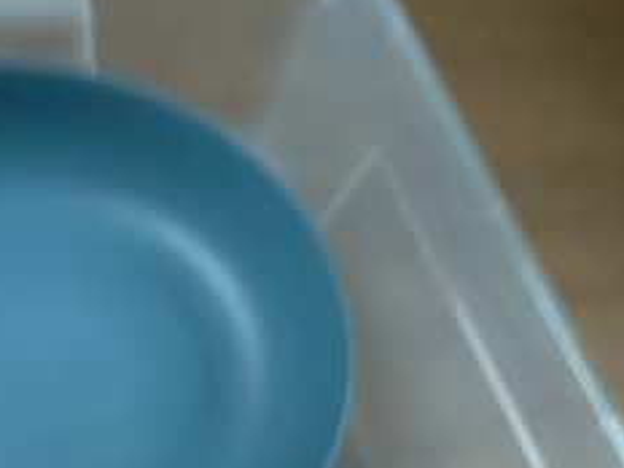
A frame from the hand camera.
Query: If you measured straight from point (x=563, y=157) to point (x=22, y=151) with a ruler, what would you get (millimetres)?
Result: Around 294 millimetres.
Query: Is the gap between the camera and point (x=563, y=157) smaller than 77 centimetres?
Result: Yes.
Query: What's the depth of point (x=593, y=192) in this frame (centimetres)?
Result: Depth: 49.5 centimetres.
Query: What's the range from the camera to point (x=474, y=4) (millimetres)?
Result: Around 556 millimetres.
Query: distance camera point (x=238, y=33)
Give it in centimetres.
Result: 35.8 centimetres.
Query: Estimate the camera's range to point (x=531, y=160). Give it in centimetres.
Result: The depth is 49.4 centimetres.
